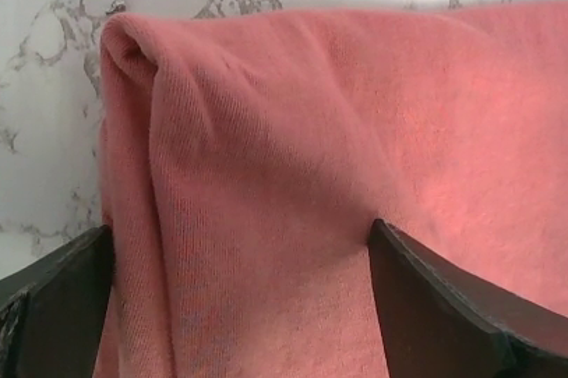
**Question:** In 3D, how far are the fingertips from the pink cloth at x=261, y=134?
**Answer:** 36 millimetres.

